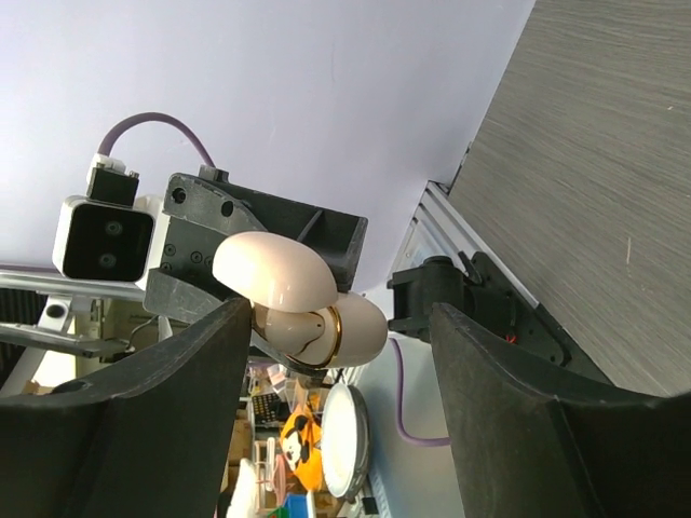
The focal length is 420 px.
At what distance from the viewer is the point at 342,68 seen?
60.9cm

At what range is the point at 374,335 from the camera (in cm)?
12.7

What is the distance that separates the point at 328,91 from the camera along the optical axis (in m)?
0.62

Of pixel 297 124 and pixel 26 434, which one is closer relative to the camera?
pixel 26 434

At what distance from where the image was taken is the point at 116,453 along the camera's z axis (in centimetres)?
6.2

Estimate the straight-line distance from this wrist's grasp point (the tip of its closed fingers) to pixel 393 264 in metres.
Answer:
0.69

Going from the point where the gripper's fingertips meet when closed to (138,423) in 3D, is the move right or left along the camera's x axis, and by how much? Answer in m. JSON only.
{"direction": "left", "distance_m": 0.031}

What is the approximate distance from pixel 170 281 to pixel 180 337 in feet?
0.37

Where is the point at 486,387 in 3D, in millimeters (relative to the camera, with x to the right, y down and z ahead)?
(29, 27, 88)

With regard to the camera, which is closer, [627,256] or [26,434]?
[26,434]

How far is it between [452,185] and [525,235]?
21.9 centimetres

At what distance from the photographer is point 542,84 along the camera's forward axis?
1.660ft

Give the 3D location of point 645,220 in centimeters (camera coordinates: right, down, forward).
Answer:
(25.7, -3.3, 36.1)

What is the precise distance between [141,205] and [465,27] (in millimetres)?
562

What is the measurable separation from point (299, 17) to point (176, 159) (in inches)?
10.58

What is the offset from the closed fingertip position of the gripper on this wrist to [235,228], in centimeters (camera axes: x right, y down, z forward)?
(-4.6, -3.1, 3.7)

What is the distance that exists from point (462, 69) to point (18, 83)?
0.61 metres

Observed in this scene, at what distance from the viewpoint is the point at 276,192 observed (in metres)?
0.70

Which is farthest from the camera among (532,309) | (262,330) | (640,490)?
(532,309)

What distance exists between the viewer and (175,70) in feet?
1.86

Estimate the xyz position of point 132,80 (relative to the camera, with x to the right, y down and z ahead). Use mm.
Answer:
(-289, -239, 562)

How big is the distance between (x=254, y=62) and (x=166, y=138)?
0.554 ft

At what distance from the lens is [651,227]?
13.98 inches

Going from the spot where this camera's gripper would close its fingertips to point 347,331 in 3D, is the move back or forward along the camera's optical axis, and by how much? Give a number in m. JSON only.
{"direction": "back", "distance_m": 0.030}

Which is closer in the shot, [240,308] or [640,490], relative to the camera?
[640,490]

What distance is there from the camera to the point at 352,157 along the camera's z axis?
2.262ft

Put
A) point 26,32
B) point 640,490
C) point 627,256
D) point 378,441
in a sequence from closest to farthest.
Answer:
point 640,490, point 627,256, point 26,32, point 378,441
